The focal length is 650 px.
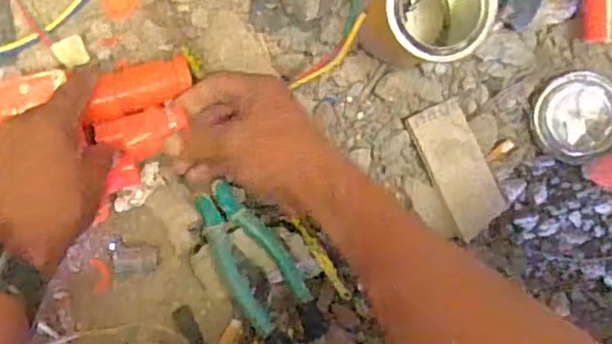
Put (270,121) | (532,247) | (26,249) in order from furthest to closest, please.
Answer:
1. (532,247)
2. (270,121)
3. (26,249)

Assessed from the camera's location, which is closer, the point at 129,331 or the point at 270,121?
the point at 270,121

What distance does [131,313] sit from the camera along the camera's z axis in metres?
0.573

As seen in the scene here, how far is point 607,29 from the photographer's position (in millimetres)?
546

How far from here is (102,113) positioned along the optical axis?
19.50 inches

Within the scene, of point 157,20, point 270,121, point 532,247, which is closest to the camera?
point 270,121

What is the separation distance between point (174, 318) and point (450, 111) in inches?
12.10

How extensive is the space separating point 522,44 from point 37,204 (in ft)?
1.417

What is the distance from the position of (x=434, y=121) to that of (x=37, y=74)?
345 mm

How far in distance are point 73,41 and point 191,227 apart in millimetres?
186

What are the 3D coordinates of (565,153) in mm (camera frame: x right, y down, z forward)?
(229, -17, 589)

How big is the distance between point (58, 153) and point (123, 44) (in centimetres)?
16.7

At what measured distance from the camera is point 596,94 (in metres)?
0.579

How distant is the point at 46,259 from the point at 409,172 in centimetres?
32.2

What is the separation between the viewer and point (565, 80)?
1.901 feet

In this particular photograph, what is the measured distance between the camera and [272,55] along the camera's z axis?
0.561 meters

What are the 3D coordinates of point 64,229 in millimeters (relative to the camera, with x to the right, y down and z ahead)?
(-152, 36, 403)

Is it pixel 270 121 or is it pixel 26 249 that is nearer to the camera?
pixel 26 249

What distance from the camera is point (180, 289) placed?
57.7cm

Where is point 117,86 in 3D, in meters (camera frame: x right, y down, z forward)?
(-0.149, -0.068, 0.504)

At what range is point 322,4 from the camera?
56.7 cm

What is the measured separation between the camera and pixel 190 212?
0.559 m
